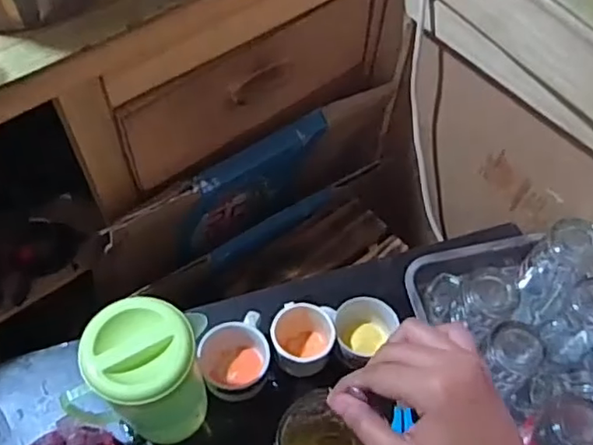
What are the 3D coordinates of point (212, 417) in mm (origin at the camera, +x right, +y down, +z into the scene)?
(-111, 259, 756)

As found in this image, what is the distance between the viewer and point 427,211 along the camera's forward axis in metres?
1.059

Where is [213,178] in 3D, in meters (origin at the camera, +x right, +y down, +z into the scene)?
(-0.113, -0.053, 0.829)

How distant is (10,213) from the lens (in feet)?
2.756

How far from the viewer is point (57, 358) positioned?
769mm

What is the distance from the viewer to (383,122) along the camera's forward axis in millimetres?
1082

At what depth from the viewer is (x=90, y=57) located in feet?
2.161

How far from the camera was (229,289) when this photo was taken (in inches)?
37.51

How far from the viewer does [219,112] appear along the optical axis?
841 millimetres

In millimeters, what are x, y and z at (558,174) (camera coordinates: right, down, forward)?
(368, -60, 861)

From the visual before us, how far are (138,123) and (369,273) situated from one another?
37.3cm

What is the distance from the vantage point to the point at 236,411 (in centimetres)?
77.5

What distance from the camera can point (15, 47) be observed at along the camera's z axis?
2.139ft

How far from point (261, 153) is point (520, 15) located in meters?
0.372

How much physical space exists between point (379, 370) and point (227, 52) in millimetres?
554
